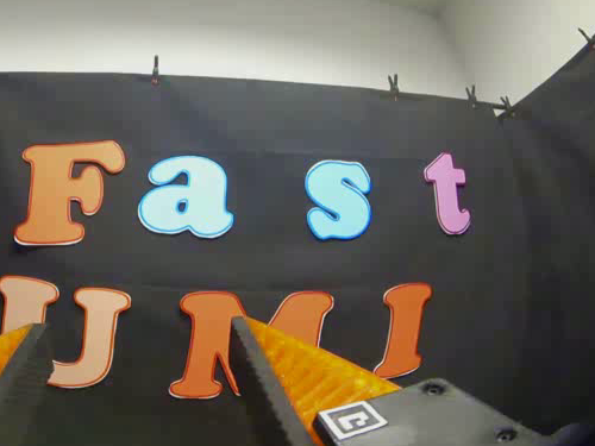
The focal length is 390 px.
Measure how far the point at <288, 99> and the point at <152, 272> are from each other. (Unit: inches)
Around 25.5 inches.

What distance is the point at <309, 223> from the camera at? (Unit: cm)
Roughly 89.8 centimeters.

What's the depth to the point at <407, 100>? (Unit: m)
Depth: 1.168 meters.

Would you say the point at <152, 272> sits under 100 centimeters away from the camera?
yes

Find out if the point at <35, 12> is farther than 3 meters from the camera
no

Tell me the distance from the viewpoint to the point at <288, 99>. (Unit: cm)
Maybe 102.4 centimeters.

